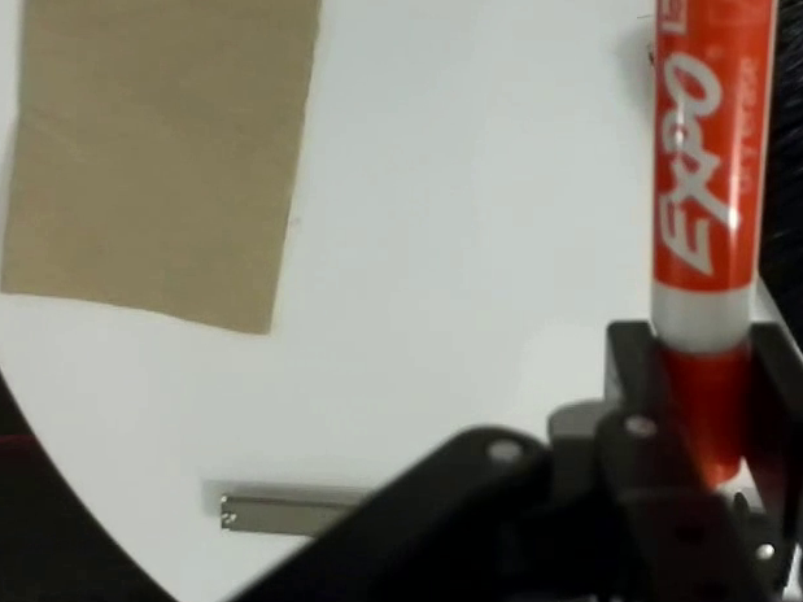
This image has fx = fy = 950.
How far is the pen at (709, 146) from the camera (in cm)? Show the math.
Physical size ~ 1.7 cm
Edges: (654, 143), (766, 151)
Size in the image = sqrt((766 - 654)**2 + (151 - 143)**2) = 112 px
Distance from the camera = focal length * physical size / size in the image = 950 * 1.7 / 112 = 14.4 cm
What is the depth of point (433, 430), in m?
0.425
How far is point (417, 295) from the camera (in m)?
0.402
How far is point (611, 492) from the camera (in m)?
0.107
